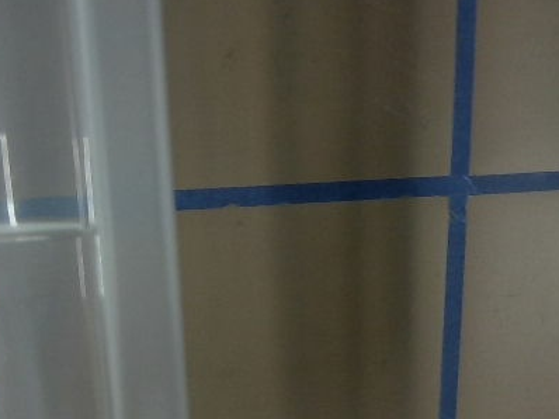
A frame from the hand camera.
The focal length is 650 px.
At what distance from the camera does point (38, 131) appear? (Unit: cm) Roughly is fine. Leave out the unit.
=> 29
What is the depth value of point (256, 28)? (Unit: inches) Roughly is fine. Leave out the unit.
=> 12
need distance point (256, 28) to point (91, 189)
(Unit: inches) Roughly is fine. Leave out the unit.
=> 4
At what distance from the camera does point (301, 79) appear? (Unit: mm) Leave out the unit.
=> 303
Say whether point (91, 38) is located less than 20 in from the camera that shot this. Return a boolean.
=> True
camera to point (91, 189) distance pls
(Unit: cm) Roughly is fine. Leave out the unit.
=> 30
